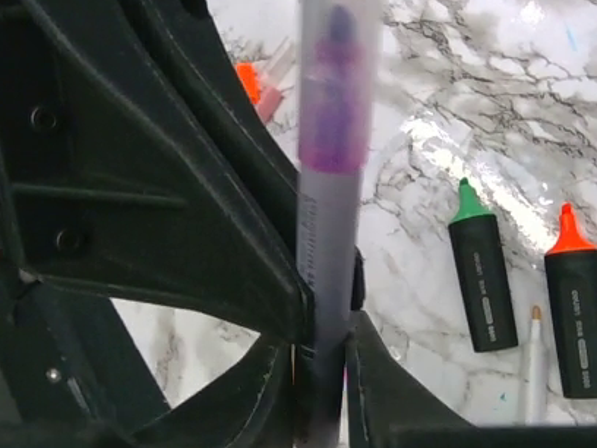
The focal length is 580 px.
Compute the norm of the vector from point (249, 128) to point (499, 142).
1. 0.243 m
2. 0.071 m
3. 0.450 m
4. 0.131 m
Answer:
1. 0.243 m
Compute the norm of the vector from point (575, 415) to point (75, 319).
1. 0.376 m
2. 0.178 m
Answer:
1. 0.376 m
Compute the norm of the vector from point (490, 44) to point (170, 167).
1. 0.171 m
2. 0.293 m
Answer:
2. 0.293 m
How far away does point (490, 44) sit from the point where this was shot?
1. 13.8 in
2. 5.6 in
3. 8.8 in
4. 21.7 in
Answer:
1. 13.8 in
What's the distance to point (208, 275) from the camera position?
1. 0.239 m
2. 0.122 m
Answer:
2. 0.122 m
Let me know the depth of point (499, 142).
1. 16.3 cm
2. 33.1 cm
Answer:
2. 33.1 cm
